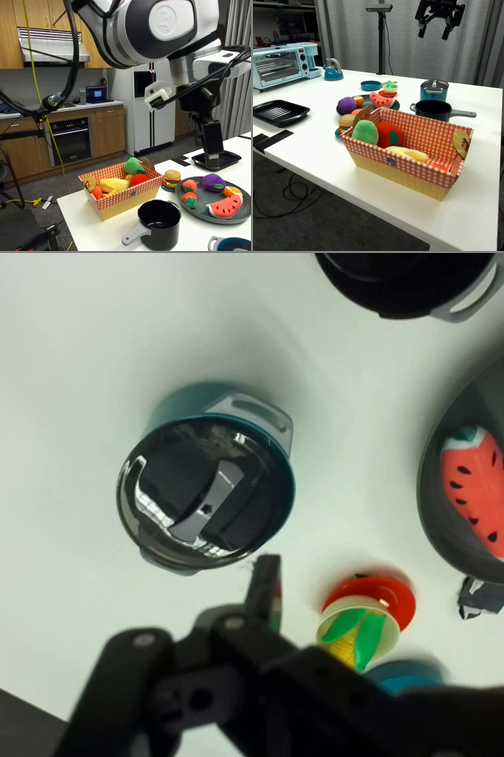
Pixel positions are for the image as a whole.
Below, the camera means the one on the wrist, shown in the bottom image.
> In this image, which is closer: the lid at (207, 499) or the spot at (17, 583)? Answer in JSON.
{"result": "lid at (207, 499)"}
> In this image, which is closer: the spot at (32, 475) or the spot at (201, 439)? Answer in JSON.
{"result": "spot at (201, 439)"}
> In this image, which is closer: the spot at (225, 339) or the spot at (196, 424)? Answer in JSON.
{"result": "spot at (196, 424)"}
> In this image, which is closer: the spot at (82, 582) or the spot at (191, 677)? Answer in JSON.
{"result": "spot at (191, 677)"}
